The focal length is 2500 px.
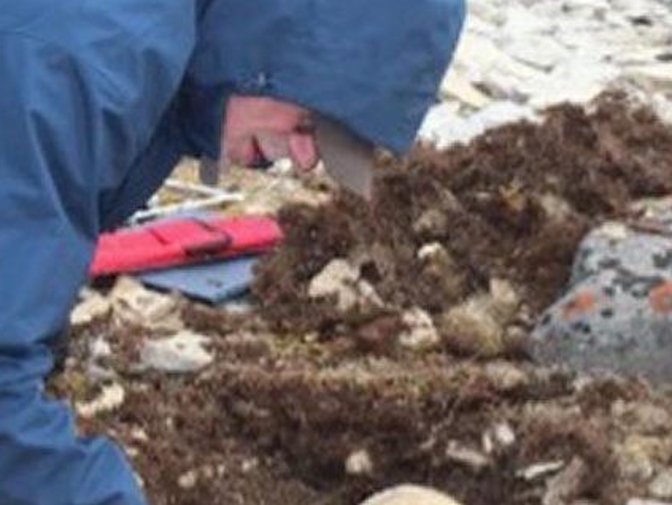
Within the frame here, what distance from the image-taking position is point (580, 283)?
19.9ft

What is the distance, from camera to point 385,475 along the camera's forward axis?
5.56m

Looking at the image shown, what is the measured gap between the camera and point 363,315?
6271 mm

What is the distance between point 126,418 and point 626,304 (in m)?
1.20

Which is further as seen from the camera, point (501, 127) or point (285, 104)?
point (501, 127)

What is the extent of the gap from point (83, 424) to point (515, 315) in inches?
48.7

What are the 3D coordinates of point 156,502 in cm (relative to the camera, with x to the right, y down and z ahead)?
(-38, 53, 528)

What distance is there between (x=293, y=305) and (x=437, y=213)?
0.53 meters

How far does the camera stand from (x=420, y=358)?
6036 mm

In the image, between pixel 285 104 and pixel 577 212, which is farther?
pixel 577 212

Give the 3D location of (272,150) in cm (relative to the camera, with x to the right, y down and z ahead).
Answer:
(-11, -17, 425)

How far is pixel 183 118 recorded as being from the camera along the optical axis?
4.30 m

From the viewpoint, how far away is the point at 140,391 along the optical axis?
579 centimetres

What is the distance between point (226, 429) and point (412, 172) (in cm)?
139

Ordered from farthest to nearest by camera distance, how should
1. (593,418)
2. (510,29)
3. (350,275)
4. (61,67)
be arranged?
(510,29)
(350,275)
(593,418)
(61,67)

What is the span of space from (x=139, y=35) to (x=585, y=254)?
2.45m

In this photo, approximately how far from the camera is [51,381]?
5.74m

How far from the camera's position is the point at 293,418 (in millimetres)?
5675

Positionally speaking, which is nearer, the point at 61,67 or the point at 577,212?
the point at 61,67

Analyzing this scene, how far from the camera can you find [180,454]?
5.50 meters

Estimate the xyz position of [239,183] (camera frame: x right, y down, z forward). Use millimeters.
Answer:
(-285, -204, 7368)

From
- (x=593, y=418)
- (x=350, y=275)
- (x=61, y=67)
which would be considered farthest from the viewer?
(x=350, y=275)

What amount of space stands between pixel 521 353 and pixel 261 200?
1414 mm
